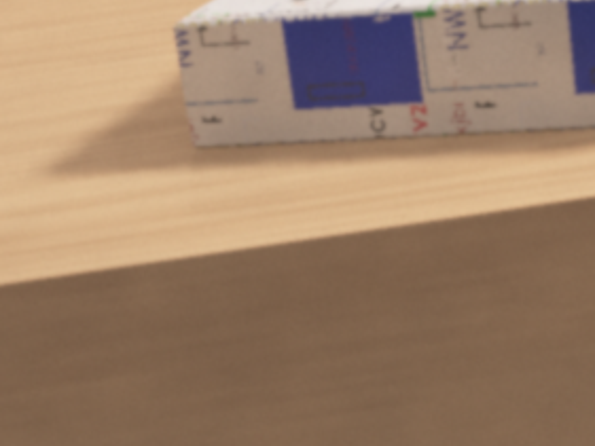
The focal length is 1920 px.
Question: Out of the box @ (477, 28) and the spot at (166, 89), which is closer in? Reply in plain English.
Answer: It looks like the box @ (477, 28) is nearer.

Question: Depth estimate for the spot at (297, 170), please. Reply in plain English.
Answer: It's about 353 millimetres away.

Question: What is the distance between the camera and the spot at (441, 136)? Reply in plain English.
Answer: Close to 361 millimetres.

Question: Is the spot at (498, 83) less than 200 millimetres away from where the picture was taken?
Answer: No

Question: Find the distance between the spot at (388, 193) and the camera. Reply in plain English.
Answer: I'd say 330 millimetres.

